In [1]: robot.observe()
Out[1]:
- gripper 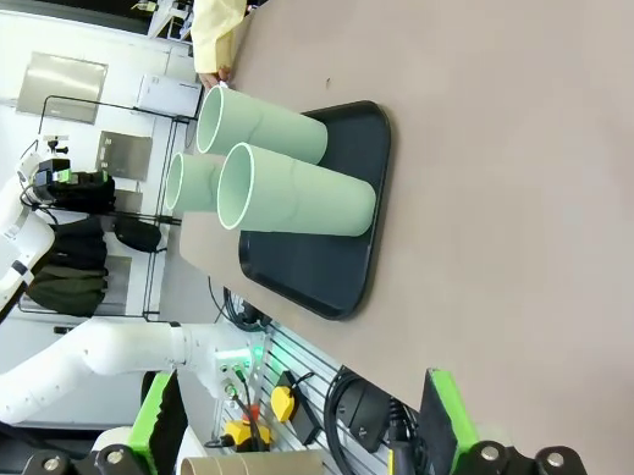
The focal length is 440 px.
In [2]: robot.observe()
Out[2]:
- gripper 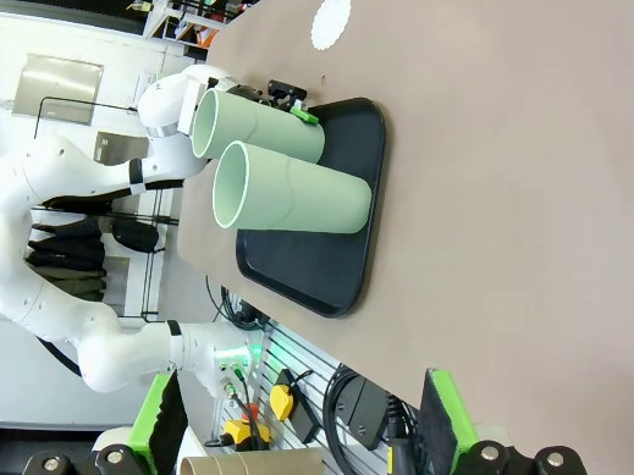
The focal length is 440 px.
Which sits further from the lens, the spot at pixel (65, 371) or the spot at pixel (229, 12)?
The spot at pixel (65, 371).
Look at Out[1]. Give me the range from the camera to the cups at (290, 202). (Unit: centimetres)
Looks like 42.3 centimetres.
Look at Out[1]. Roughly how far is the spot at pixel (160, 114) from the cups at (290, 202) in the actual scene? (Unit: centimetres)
About 404.0 centimetres.
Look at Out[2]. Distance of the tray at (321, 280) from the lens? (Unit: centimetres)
The tray at (321, 280) sits about 55.5 centimetres away.
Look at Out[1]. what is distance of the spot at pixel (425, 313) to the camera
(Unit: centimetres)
41.3 centimetres, roughly.
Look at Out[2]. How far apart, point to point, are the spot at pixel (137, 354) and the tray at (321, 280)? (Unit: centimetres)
Estimated: 51.4 centimetres.
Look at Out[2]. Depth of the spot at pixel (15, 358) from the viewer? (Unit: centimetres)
359.9 centimetres or so.
